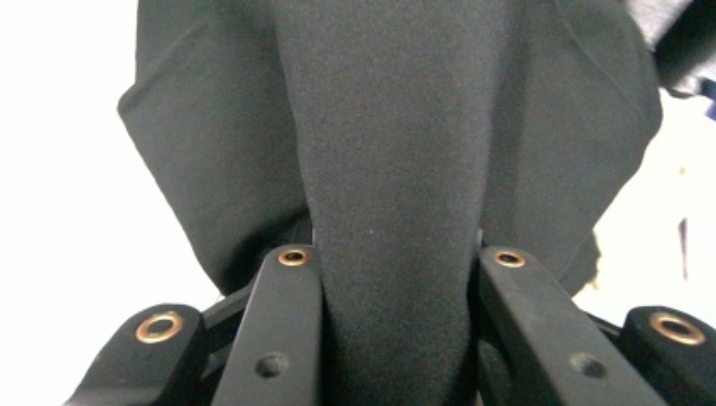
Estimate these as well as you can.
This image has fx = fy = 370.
Which object lies further away from the lens, point (x=216, y=148) or the black garment near (x=389, y=127)?
A. the black garment near (x=389, y=127)
B. point (x=216, y=148)
B
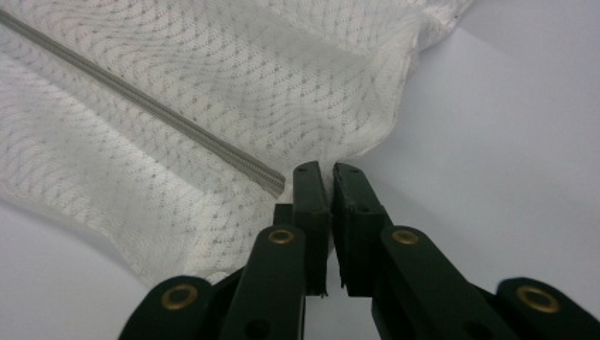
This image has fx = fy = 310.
Which object lies further away from the lens, the bag near (x=212, y=91) or point (x=297, y=247)?
A. the bag near (x=212, y=91)
B. point (x=297, y=247)
A
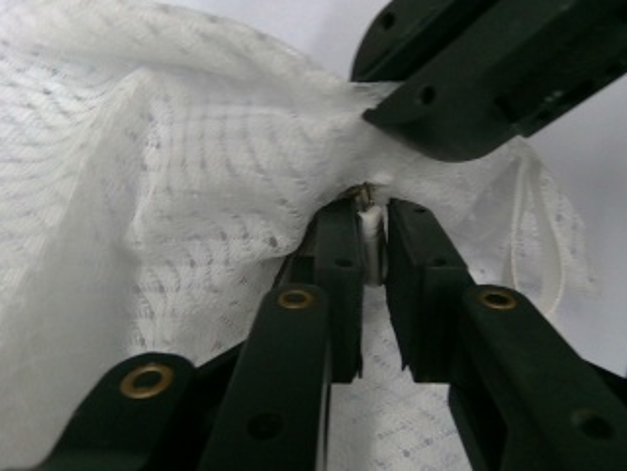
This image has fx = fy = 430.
Which object lies further away from the lens, point (x=302, y=224) or point (x=285, y=26)?
A. point (x=285, y=26)
B. point (x=302, y=224)
A
